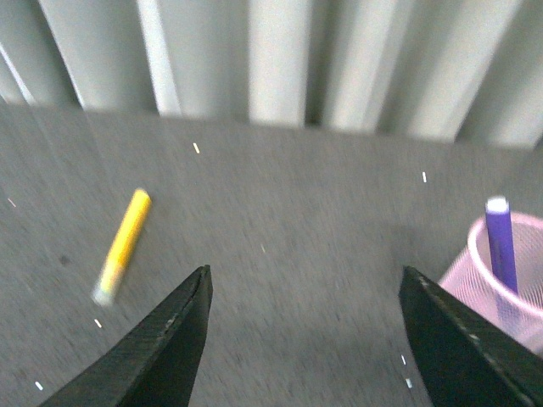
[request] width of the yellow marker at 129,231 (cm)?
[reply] 2.2 centimetres
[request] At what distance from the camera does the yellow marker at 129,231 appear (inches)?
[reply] 15.2 inches
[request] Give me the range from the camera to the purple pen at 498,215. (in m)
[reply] 0.252 metres
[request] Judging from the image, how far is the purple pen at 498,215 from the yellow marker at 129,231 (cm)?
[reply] 35.9 centimetres
